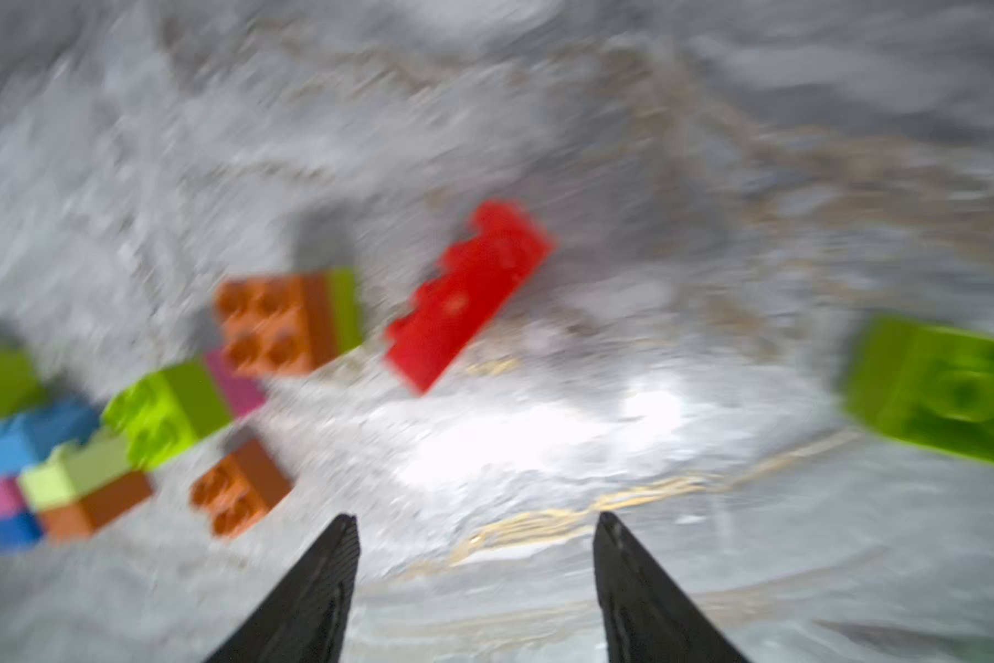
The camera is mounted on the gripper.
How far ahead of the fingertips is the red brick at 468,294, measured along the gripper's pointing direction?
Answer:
44 mm.
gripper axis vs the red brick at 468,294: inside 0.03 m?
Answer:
No.
